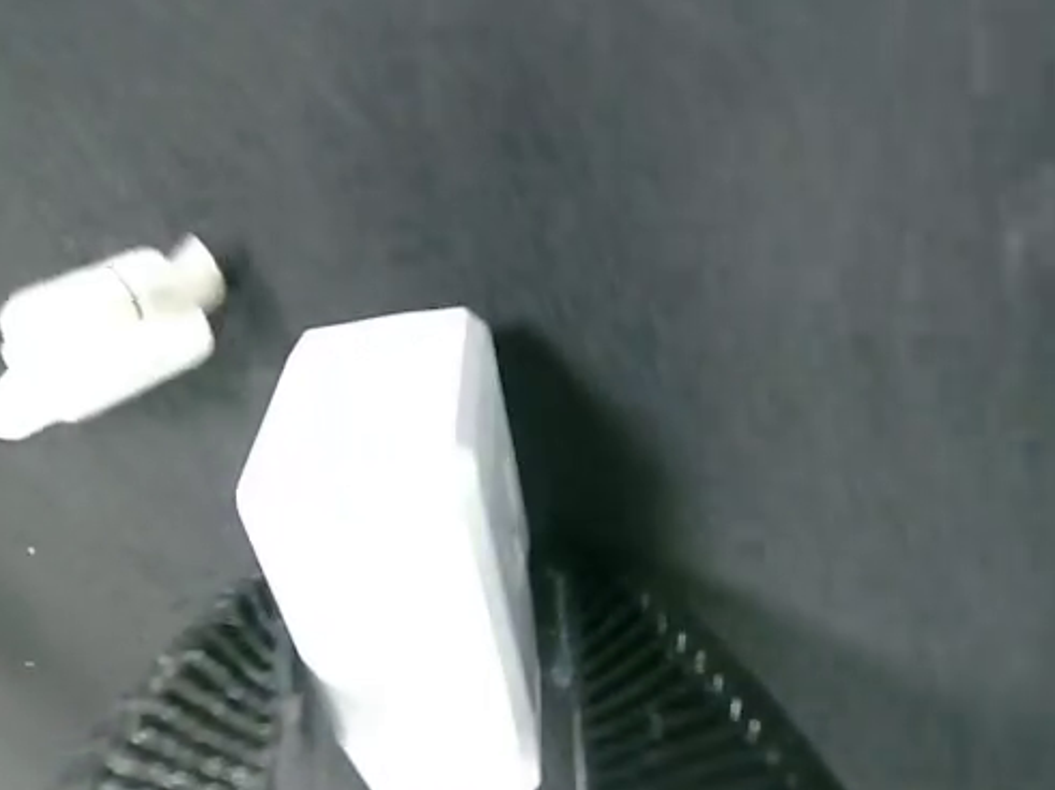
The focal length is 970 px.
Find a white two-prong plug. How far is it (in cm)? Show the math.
Pixel: (104, 327)
Opposite edges: (75, 269), (121, 400)
Size in pixels = √((121 - 75)² + (400 - 269)²) = 139 px
Physical size ≈ 1.8 cm
Depth = focal length · physical size / size in pixels = 970 · 1.8 / 139 = 12.6 cm
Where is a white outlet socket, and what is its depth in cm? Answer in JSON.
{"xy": [400, 548], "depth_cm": 9.4}
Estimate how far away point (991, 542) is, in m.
0.10
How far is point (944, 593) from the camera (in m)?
0.10
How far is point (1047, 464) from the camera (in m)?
0.09
